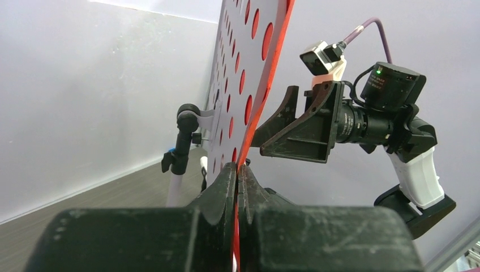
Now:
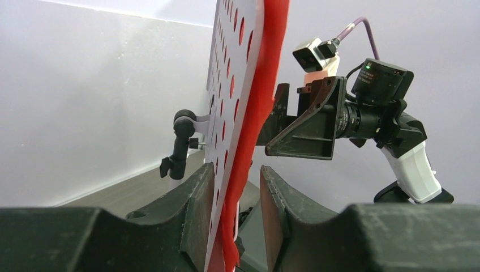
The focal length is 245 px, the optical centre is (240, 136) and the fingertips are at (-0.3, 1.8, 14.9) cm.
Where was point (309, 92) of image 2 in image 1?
[312, 96]
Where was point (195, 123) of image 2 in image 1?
[198, 118]
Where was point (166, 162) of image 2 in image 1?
[168, 157]
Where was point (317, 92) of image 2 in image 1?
[316, 96]
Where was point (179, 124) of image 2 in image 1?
[182, 119]
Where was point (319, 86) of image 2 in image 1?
[318, 90]
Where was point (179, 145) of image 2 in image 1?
[182, 140]
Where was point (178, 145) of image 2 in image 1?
[180, 139]
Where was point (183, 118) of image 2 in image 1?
[186, 113]
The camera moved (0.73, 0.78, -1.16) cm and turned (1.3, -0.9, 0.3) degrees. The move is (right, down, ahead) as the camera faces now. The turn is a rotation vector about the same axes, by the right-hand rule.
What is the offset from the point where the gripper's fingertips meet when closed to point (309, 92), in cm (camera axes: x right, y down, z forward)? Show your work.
In image 1: (312, 96)
Lens distortion: small
With the camera's turn undone = (312, 96) rotated by (-1.3, 0.9, -0.3) degrees = (316, 101)
Parallax in y = 101 - 92 = 9 px, too small to triangulate
Estimated depth: about 35.4 cm
Right of the camera = (x - centre x) * depth / focal length = (309 - 240) * 35.4 / 245 = 10.0 cm
Down from the camera = (y - centre y) * depth / focal length = (92 - 136) * 35.4 / 245 = -6.4 cm
Offset = (right, down, depth) - fingertips = (10.0, -6.4, 35.4) - (-0.3, 1.8, 14.9) = (10.3, -8.2, 20.5) cm
Between the fingers? no
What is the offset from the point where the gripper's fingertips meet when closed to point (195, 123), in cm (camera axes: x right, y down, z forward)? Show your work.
In image 1: (198, 118)
Lens distortion: small
With the camera's turn undone = (198, 118) rotated by (-1.3, 0.9, -0.3) degrees = (202, 124)
Parallax in x = 202 - 195 = 7 px, too small to triangulate
Estimated depth: about 36.0 cm
Right of the camera = (x - centre x) * depth / focal length = (195 - 240) * 36.0 / 245 = -6.6 cm
Down from the camera = (y - centre y) * depth / focal length = (123 - 136) * 36.0 / 245 = -1.9 cm
Offset = (right, down, depth) - fingertips = (-6.6, -1.9, 36.0) - (-0.3, 1.8, 14.9) = (-6.3, -3.7, 21.1) cm
Between the fingers? no
